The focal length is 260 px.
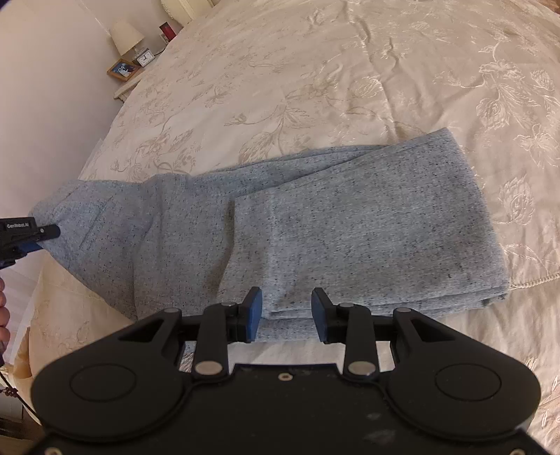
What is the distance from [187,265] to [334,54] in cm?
43.3

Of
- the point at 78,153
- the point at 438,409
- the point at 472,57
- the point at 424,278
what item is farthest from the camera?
the point at 78,153

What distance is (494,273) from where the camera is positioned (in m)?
0.166

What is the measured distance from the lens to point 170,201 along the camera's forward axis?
0.339 meters

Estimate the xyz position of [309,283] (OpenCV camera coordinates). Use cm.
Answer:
(1.8, 4.2, 22.6)

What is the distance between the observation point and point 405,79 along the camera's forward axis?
304 millimetres

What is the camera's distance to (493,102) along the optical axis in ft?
0.785

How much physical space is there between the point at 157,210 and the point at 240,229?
150mm

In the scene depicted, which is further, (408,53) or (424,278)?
(408,53)

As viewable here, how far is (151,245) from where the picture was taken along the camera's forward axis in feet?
1.042

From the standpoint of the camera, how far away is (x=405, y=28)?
0.377m

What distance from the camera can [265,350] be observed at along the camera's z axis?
0.758ft

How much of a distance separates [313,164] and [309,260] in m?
0.110

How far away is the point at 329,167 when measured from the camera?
27.7 cm

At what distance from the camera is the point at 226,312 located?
0.302ft

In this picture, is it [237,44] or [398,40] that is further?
[237,44]

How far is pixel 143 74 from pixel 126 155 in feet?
3.675

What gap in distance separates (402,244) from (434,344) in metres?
0.166

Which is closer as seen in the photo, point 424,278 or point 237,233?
point 424,278

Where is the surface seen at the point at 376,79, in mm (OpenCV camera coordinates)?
(130, -231, 323)

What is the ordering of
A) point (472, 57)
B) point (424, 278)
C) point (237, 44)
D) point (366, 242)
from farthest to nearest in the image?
point (237, 44)
point (472, 57)
point (366, 242)
point (424, 278)

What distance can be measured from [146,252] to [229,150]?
18.6cm

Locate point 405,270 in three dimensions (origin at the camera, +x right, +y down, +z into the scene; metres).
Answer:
(0.098, 0.030, 0.201)
